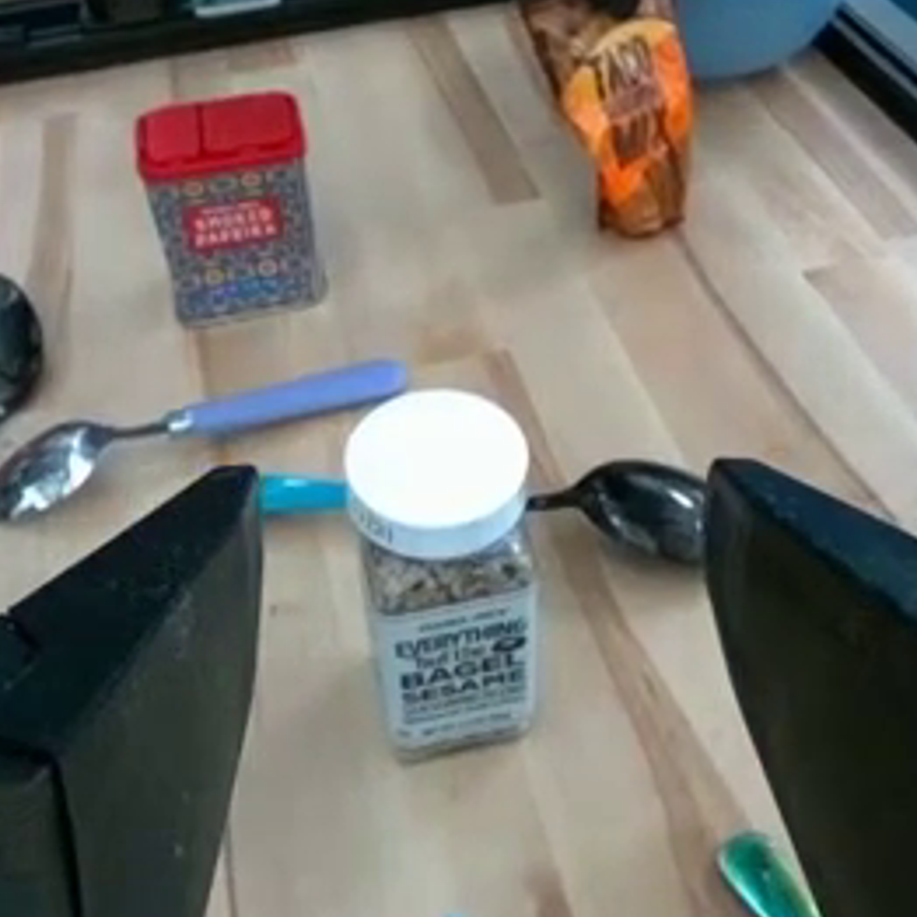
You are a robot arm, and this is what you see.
Compared with the white-lidded spice jar, which side is the orange snack packet on in the image, left or right?
Answer: Right
Is the white-lidded spice jar too wide to fit between gripper fingers that open to 3 centimeters?
Answer: Yes
Measured from the orange snack packet, is the white-lidded spice jar up or down in the camera frame?
Answer: Down
